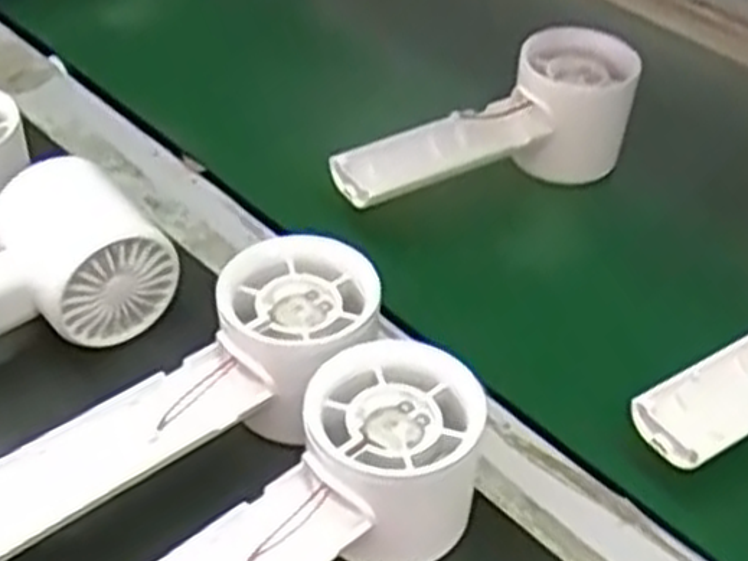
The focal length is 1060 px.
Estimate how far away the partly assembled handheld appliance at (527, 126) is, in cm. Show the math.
Endpoints: (329, 159), (627, 124)
True size: about 14.3 cm
Size in the image = sqrt((627 - 329)^2 + (159 - 124)^2) = 300 px
Depth = focal length * true size / size in the image = 1060 * 14.3 / 300 = 50.5 cm
